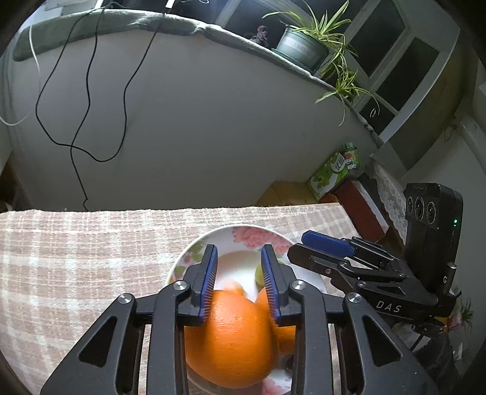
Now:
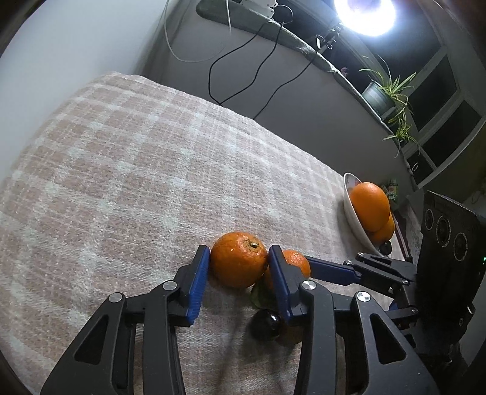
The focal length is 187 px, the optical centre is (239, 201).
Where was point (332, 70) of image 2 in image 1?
[197, 28]
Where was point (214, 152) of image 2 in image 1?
out of view
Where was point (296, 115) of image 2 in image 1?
[171, 113]
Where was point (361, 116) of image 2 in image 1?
[275, 78]
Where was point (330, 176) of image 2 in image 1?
[179, 242]
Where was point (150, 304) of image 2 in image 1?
on the gripper
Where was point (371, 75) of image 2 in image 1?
[284, 19]
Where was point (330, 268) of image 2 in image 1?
moved
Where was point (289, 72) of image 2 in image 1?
[129, 62]
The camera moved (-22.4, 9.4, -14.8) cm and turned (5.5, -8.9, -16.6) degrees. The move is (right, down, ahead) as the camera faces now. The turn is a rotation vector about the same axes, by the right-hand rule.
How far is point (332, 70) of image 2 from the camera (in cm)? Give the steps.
Same point in image 1: (197, 28)
Lens distortion: too large to triangulate
Depth ≈ 40.4 cm
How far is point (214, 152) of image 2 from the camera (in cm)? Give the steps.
Same point in image 1: out of view, so can't triangulate
Depth ≈ 19.3 cm
